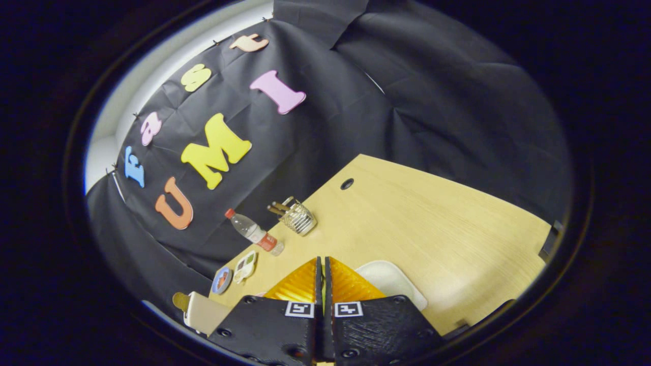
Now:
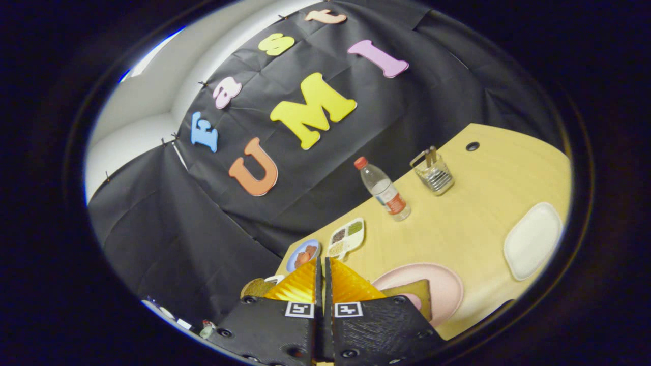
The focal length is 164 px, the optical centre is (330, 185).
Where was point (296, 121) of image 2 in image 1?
[201, 163]
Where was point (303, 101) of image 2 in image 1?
[206, 144]
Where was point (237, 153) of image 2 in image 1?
[160, 190]
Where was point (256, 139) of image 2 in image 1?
[172, 178]
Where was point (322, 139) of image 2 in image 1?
[224, 179]
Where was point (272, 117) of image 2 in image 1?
[183, 159]
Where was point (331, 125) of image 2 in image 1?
[230, 167]
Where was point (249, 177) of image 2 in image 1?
[171, 212]
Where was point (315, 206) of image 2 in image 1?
[226, 238]
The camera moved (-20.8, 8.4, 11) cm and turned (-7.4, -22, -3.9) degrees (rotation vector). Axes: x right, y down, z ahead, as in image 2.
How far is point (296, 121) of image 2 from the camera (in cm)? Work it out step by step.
In image 1: (201, 163)
Lens distortion: too large to triangulate
Depth by eye ≈ 73.2 cm
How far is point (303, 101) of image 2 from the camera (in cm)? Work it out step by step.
In image 1: (206, 144)
Lens distortion: too large to triangulate
Depth by eye ≈ 68.9 cm
